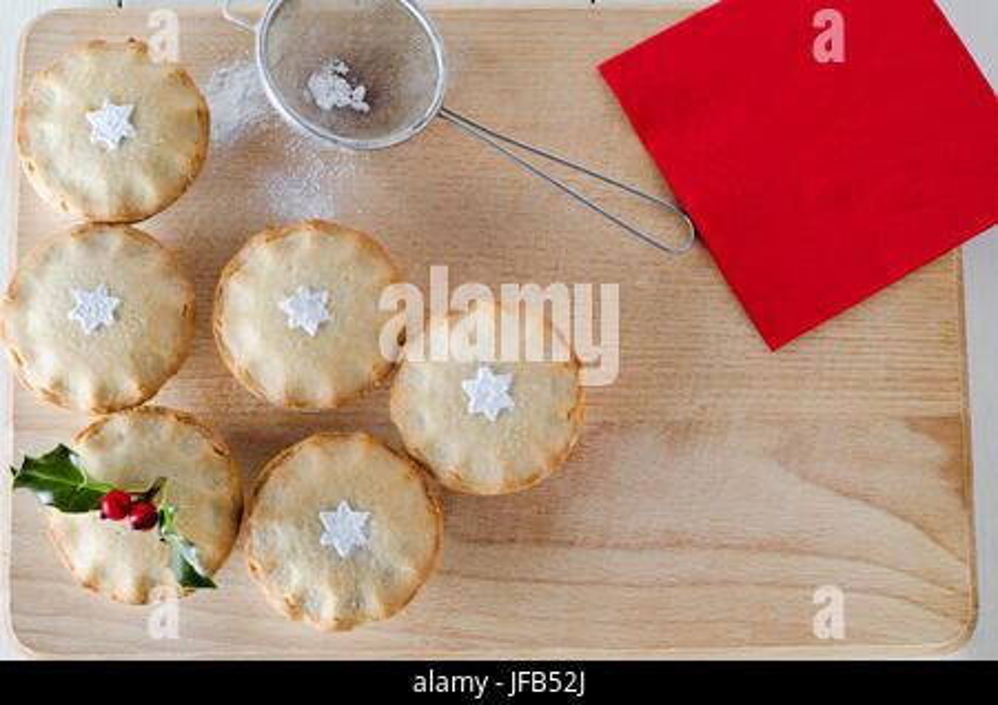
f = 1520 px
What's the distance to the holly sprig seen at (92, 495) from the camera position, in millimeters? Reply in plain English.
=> Seen from the camera, the holly sprig seen at (92, 495) lies at a depth of 529 mm.
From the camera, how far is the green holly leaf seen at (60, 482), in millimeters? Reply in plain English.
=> Measured from the camera, the green holly leaf seen at (60, 482) is 526 mm away.
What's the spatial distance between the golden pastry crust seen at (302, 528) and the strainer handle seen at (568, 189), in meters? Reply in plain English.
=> The direct distance between the golden pastry crust seen at (302, 528) and the strainer handle seen at (568, 189) works out to 0.165 m.
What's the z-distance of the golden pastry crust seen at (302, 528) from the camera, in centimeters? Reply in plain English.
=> From where the picture was taken, the golden pastry crust seen at (302, 528) is about 55.0 cm away.
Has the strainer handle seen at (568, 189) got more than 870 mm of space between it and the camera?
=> nope
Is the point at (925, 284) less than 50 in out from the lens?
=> yep
